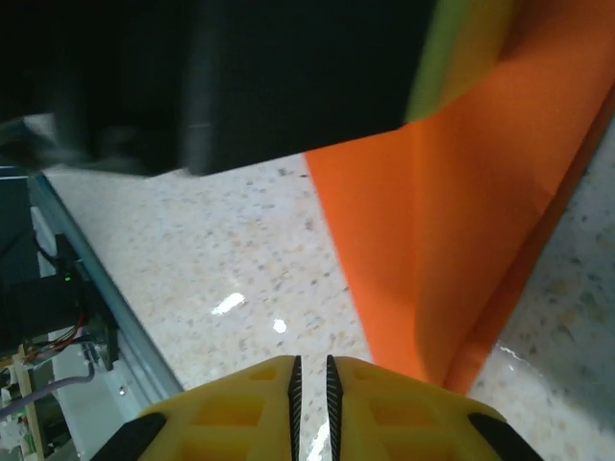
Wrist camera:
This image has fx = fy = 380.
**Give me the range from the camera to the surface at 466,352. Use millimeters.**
Approx. 104 millimeters

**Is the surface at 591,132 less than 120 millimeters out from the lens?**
Yes

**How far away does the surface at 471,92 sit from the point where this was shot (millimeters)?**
Approx. 89 millimeters

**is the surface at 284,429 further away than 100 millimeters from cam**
No

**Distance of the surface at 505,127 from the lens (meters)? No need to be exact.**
Approx. 0.09 meters

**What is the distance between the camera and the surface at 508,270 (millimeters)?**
Approx. 92 millimeters

